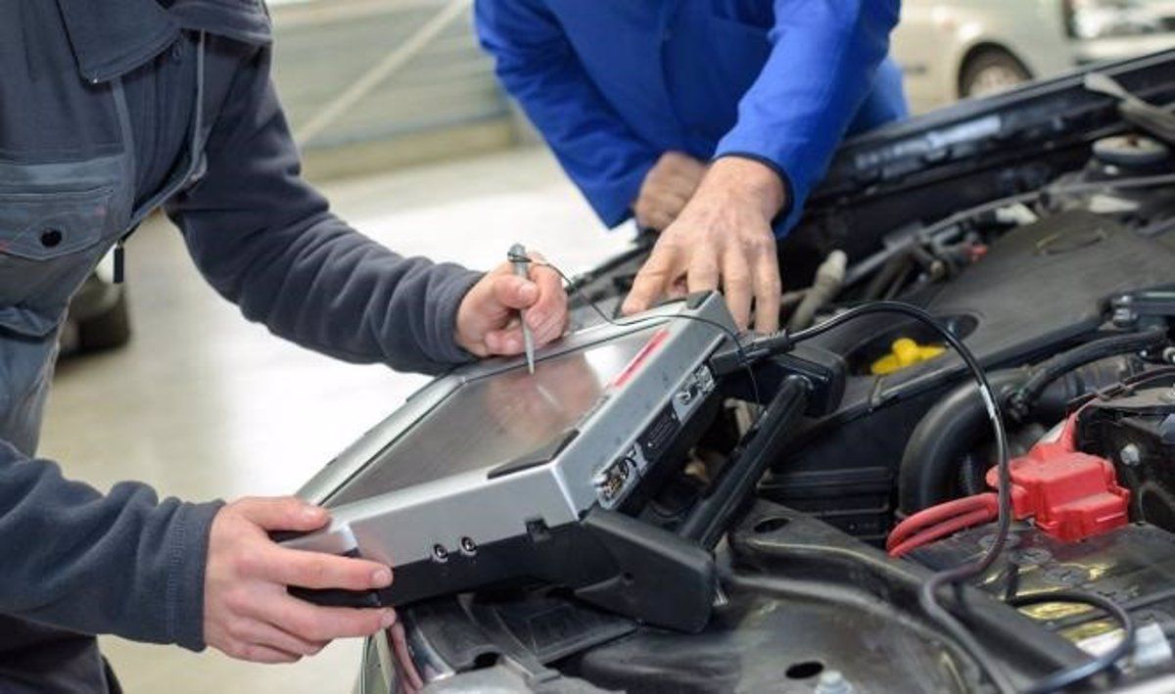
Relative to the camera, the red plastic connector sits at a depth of 1.56 metres.
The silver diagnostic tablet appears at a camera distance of 1.54 metres.
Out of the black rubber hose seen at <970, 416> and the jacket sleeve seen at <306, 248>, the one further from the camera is the jacket sleeve.
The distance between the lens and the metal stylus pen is 1.83 metres.
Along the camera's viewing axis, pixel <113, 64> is 1.77 metres out.
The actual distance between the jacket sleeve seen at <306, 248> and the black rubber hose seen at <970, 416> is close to 0.67 metres.
